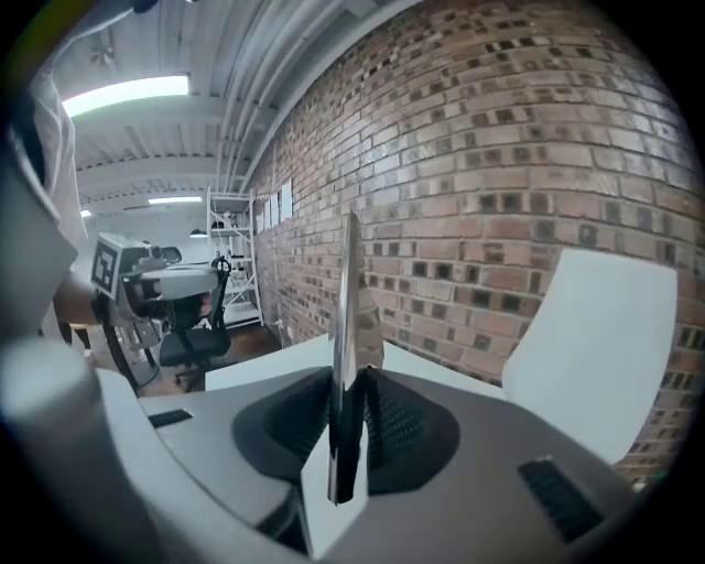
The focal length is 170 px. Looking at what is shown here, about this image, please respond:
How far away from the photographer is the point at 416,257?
488 millimetres

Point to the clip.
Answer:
[349,332]

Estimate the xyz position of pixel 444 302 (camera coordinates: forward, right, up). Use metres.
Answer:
(0.440, 0.267, -0.065)

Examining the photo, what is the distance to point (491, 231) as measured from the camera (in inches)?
12.72

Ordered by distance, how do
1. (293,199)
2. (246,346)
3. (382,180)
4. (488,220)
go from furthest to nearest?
(246,346) > (293,199) > (382,180) > (488,220)

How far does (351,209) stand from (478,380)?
0.754m

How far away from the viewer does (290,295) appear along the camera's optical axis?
1.304 m

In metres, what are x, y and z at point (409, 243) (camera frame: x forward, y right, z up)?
(0.502, 0.180, 0.113)

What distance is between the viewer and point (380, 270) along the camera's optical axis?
23.72 inches

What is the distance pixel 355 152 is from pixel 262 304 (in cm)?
226.0

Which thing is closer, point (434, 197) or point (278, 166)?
point (434, 197)

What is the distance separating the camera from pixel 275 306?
1.671 metres

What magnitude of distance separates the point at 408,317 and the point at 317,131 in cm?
108.7

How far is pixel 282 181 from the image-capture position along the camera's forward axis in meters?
1.181

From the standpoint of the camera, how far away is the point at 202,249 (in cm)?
374.2

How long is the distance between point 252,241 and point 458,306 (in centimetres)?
242.7

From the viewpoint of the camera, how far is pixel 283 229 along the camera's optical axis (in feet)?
4.063

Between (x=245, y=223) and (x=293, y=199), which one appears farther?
(x=245, y=223)
